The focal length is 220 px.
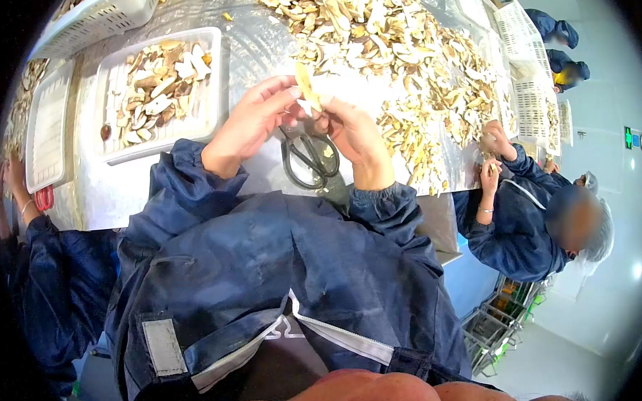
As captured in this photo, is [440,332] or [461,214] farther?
[461,214]

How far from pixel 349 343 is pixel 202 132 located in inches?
14.06

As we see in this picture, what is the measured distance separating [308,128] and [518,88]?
108.9 centimetres

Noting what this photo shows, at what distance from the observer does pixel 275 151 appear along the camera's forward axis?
37.4 cm

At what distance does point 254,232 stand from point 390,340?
6.02 inches

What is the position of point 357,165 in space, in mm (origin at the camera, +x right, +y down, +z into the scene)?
(57, -55, 340)

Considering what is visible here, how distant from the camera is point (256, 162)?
36.3cm

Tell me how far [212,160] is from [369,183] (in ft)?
0.76

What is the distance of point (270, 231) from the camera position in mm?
197

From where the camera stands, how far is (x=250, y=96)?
260mm

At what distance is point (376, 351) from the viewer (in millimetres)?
133

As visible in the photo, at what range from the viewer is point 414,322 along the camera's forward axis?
0.18 metres

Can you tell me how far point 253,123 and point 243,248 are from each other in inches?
6.06

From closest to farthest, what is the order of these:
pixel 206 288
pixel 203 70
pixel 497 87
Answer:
pixel 206 288 → pixel 203 70 → pixel 497 87

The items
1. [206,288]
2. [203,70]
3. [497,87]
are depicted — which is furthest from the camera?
[497,87]

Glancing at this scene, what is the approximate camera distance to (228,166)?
0.27 meters

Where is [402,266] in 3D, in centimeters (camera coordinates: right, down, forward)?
(10.2, 8.4, 25.5)

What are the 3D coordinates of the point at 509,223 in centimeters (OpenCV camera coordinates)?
(63.8, 8.0, 54.7)

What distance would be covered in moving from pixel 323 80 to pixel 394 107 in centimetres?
17.0

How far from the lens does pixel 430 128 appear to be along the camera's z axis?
47.8 centimetres

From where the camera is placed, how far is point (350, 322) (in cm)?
15.5

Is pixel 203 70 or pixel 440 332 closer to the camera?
pixel 440 332

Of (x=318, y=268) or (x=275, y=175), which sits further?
(x=275, y=175)
